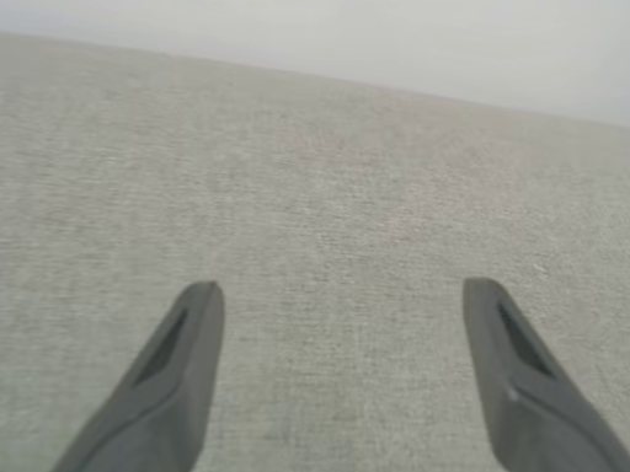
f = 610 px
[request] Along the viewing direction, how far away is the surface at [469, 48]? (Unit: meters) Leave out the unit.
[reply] 0.489
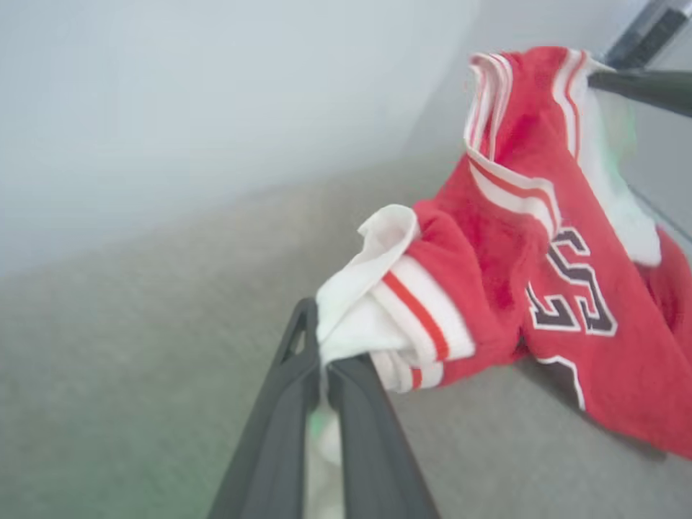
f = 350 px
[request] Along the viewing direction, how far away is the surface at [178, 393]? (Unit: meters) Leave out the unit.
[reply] 0.154
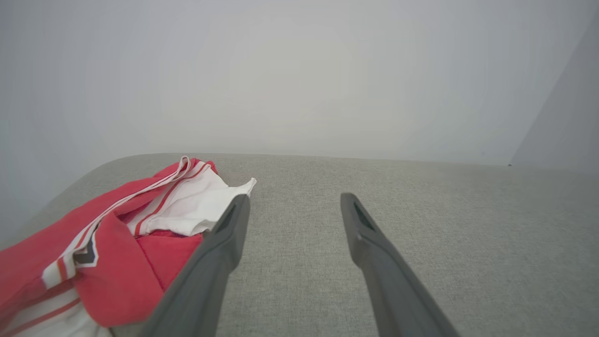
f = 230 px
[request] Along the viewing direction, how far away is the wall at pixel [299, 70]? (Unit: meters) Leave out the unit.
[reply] 0.468
